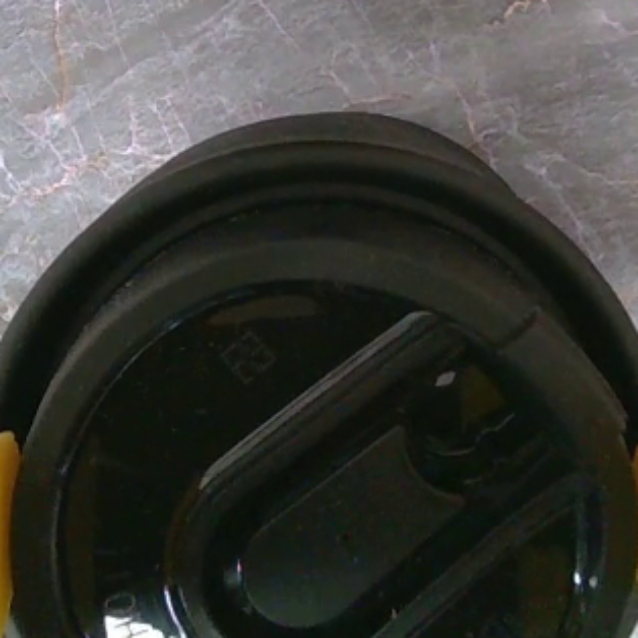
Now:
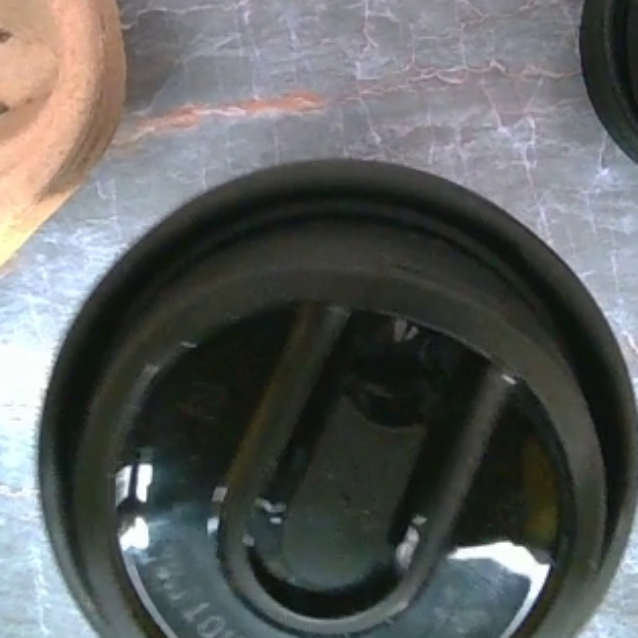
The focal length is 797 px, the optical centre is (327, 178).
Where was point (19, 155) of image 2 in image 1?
out of view
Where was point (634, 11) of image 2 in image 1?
hidden
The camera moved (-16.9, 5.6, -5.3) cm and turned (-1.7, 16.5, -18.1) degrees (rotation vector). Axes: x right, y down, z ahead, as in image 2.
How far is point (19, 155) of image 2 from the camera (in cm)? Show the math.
Same point in image 1: out of view, so can't triangulate
Depth: about 16.1 cm
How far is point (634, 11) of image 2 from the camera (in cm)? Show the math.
Same point in image 1: hidden, so can't triangulate
Depth: about 18.9 cm
